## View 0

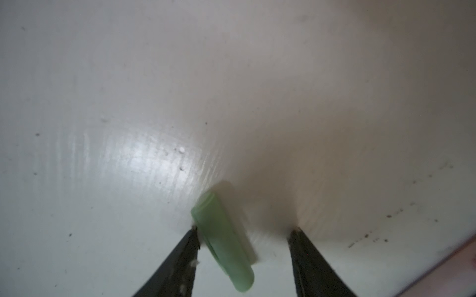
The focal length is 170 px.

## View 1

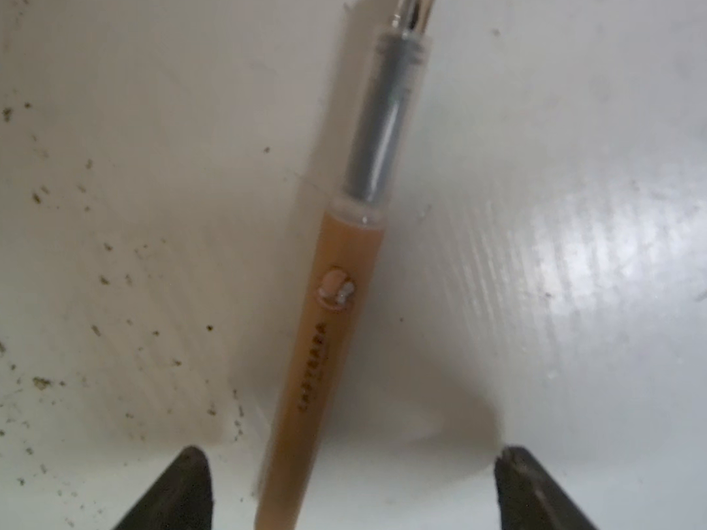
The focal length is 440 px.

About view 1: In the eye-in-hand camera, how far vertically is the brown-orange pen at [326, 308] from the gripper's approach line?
Up by 3.4 centimeters
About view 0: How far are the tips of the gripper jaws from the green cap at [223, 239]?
1.3 centimeters
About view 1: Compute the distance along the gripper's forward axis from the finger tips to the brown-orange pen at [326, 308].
1.0 centimeters
